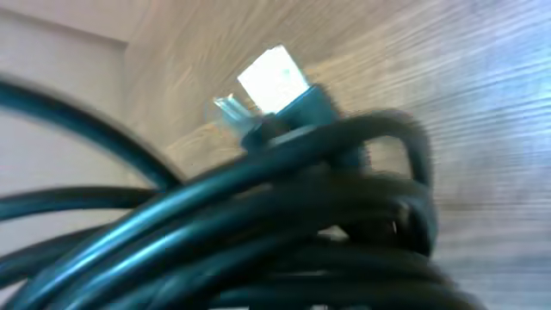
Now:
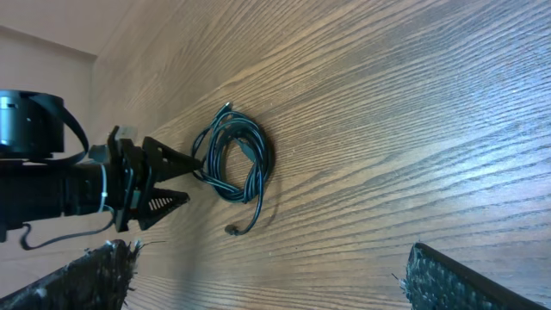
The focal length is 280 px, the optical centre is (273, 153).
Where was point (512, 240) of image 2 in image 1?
out of view
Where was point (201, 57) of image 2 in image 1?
[245, 47]
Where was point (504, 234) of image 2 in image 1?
out of view
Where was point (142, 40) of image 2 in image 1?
[174, 26]
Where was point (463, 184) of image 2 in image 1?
out of view
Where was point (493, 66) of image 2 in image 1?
out of view
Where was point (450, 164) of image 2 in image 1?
out of view
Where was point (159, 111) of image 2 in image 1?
[196, 110]
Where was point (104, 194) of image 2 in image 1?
moved
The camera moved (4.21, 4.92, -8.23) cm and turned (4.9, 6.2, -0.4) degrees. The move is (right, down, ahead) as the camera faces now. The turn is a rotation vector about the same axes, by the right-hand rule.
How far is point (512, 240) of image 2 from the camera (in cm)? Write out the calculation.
In image 1: out of view, so can't triangulate
Depth by eye ≈ 18.6 cm
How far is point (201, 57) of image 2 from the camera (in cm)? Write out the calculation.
In image 1: (245, 47)
Lens distortion: small
Corrected for the turn = (245, 47) rotated by (-4.9, -6.2, 0.4) degrees = (216, 72)
Parallax in x = 216 − 201 = 15 px
Pixels from centre = 216 − 273 = -57 px
Depth = (focal length × move right − pixels from centre × move ahead) / parallax = (280 × 4.21 − (-57) × (-8.23)) / 15 = (1178.8 − 469.11) / 15 = 709.69 / 15 = 47.3 cm
